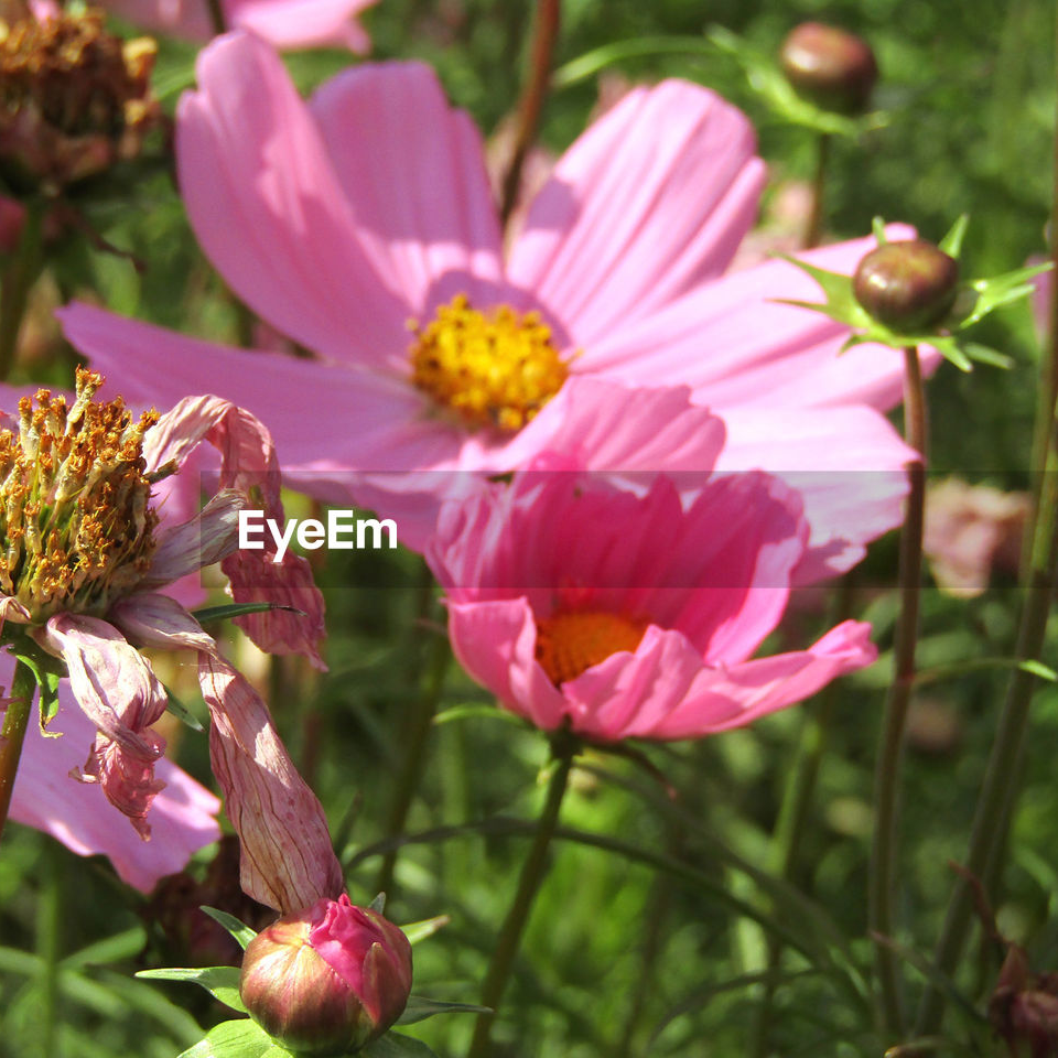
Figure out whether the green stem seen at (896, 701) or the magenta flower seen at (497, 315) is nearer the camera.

green stem

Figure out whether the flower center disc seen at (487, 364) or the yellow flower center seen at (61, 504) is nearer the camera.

yellow flower center

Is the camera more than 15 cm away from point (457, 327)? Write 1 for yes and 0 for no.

1

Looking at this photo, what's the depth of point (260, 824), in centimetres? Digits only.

17.6

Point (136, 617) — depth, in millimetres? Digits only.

179

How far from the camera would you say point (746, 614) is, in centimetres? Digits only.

21.4

